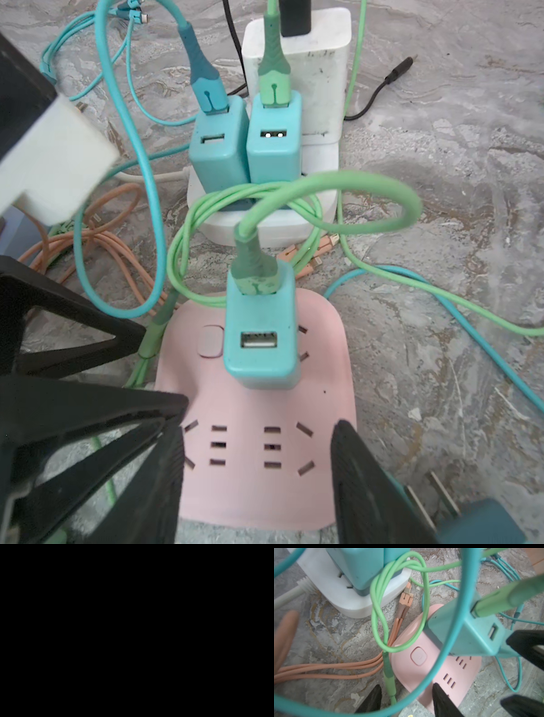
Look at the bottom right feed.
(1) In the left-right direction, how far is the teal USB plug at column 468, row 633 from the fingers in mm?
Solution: Right by 39 mm.
